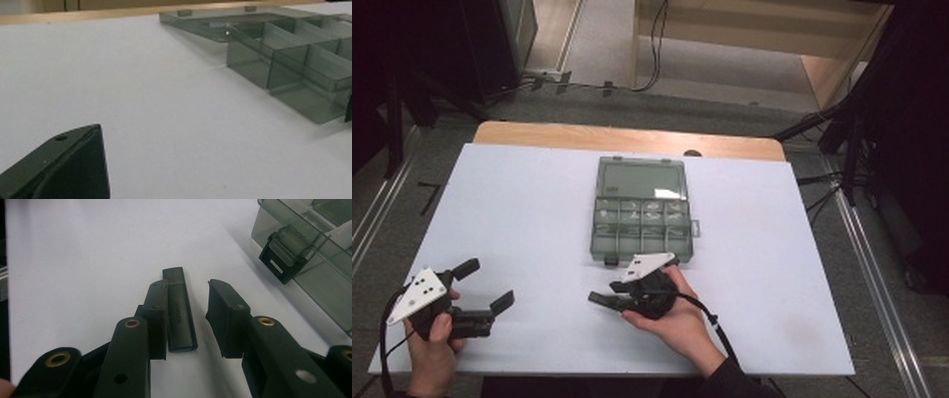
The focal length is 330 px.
the box at (325,54) vs the spot at (46,56), which is further away
Reply in plain English. Answer: The spot at (46,56), by depth.
the spot at (264,60) vs the spot at (209,37), which is further away
Reply in plain English. Answer: The spot at (209,37), by depth.
the spot at (276,127) vs the spot at (236,54), which is further away
Reply in plain English. Answer: The spot at (236,54), by depth.
